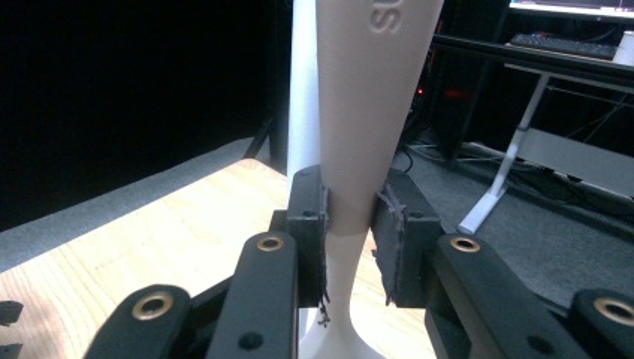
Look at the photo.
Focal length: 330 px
1. Depth difference? point (147, 199) vs. point (429, 307). (Unit: cm) Round it. Number only.
134
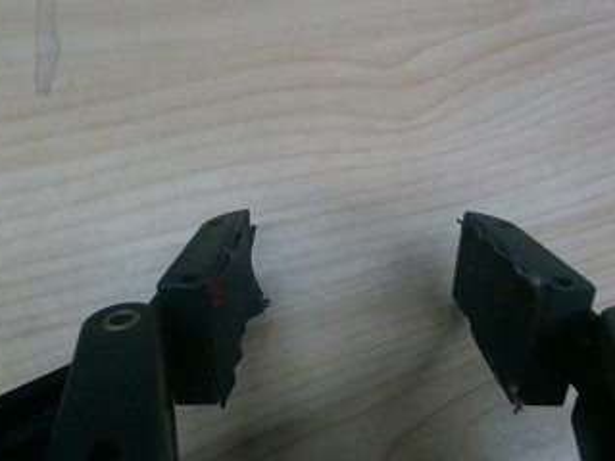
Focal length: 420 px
2. Depth difference? point (285, 54) vs. point (135, 323). (Unit: cm) Round it. Number only.
9
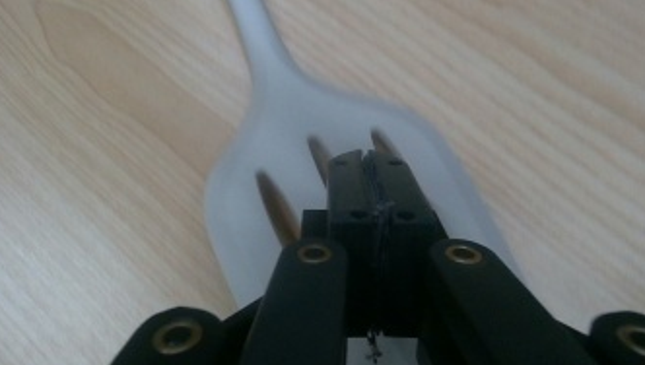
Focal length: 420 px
3. Depth difference? point (362, 204) vs. point (486, 292). (Unit: cm) Round it. Number only.
2
